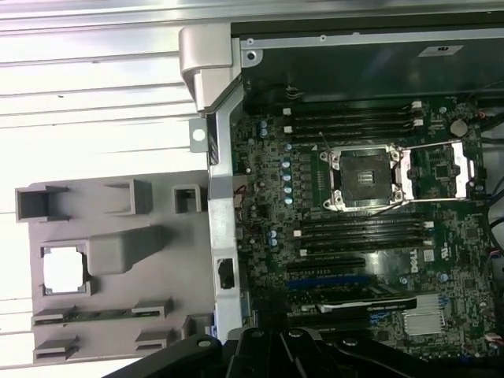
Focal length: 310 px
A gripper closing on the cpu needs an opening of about 0.044 m.
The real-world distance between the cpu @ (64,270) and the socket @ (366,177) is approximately 0.359 m.
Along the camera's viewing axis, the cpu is 0.346 m out.
